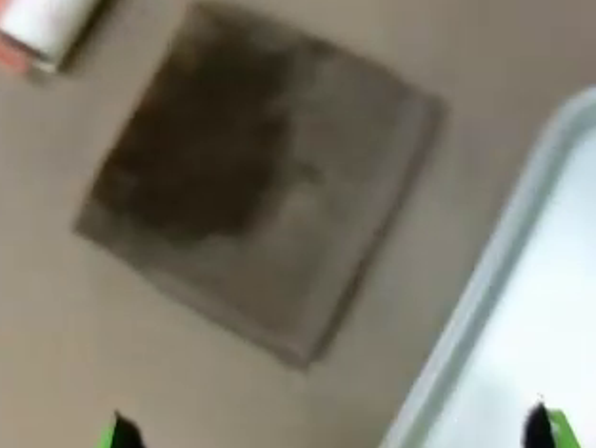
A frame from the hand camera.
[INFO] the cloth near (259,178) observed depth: 375 mm.
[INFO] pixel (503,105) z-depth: 363 mm.
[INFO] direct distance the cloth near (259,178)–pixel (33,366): 181 mm.
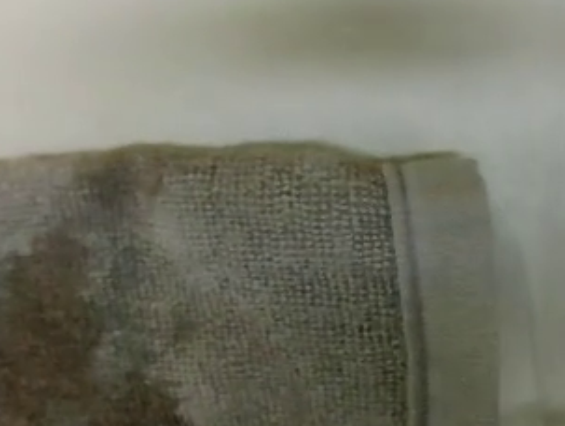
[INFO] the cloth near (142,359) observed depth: 149 mm.
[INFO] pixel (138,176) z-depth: 143 mm.
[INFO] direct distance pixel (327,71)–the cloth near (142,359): 75 mm.
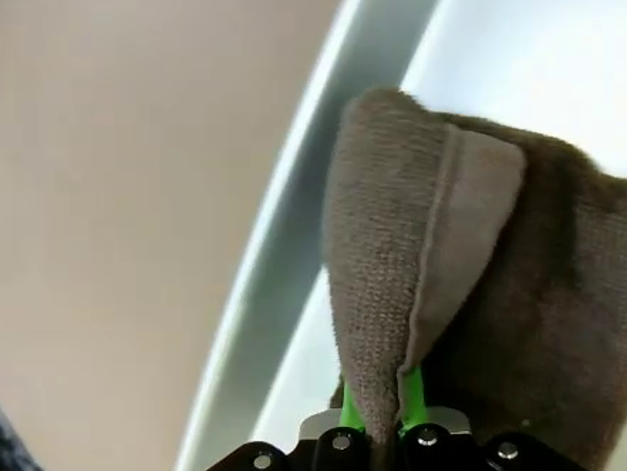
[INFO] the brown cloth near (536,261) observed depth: 122 mm.
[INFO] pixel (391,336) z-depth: 112 mm.
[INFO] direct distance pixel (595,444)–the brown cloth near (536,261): 56 mm.
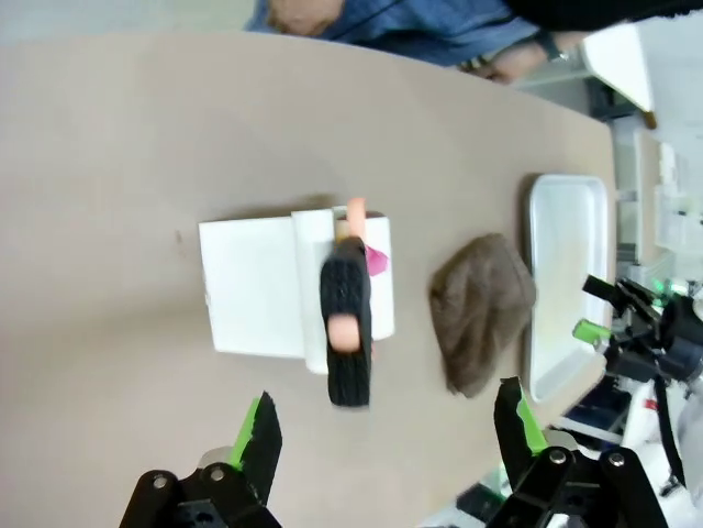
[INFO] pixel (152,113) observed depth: 259 mm.
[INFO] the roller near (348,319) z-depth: 189 mm.
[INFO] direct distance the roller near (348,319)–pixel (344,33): 424 mm.
